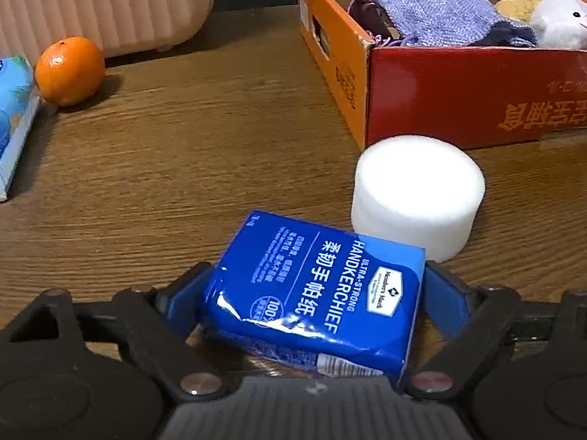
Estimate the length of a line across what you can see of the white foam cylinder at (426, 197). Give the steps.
Physical size ≈ 5.6 cm
Edge pixels: (355, 171), (475, 216)
Apparent size = √((475 - 355)² + (216 - 171)²) = 128 px
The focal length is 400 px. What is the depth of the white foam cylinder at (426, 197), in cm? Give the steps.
Distance = focal length · physical size / apparent size = 400 · 5.6 / 128 = 17.5 cm
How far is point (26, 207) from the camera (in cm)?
19.8
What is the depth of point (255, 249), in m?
0.139
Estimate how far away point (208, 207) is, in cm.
20.1
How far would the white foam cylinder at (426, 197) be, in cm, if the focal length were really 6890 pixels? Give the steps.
Distance = focal length · physical size / apparent size = 6890 · 5.6 / 128 = 301.4 cm
